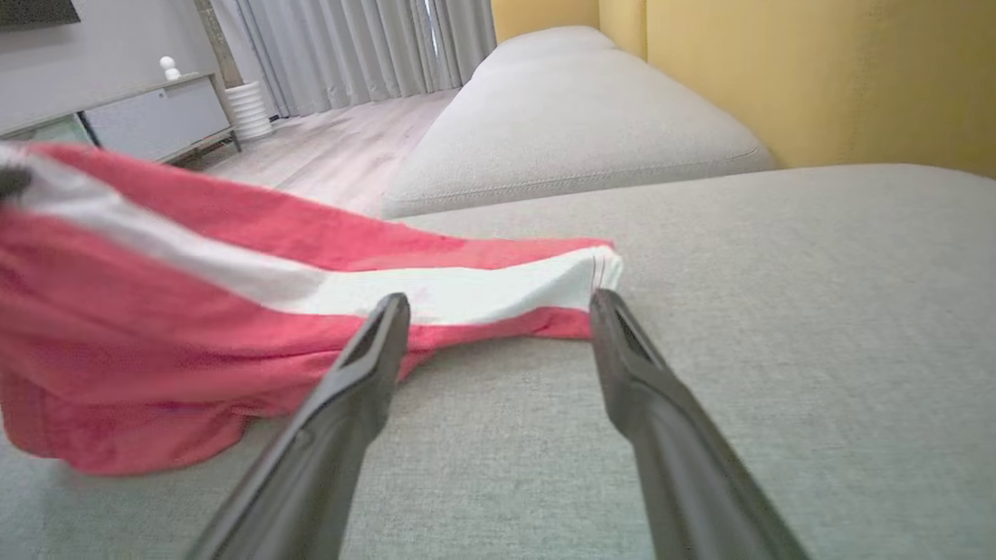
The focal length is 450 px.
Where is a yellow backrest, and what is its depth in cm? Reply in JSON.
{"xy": [863, 24], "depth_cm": 44.7}
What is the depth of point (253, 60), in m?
3.477
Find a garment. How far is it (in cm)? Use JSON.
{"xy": [213, 296], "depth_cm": 20.2}
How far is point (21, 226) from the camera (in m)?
0.167
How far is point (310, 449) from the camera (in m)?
0.068
